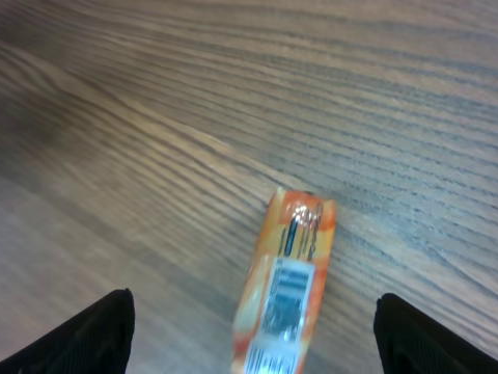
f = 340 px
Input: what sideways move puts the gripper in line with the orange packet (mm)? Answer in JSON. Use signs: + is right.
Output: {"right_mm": 10}
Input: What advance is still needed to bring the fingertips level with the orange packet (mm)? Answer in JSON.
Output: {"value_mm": 27}
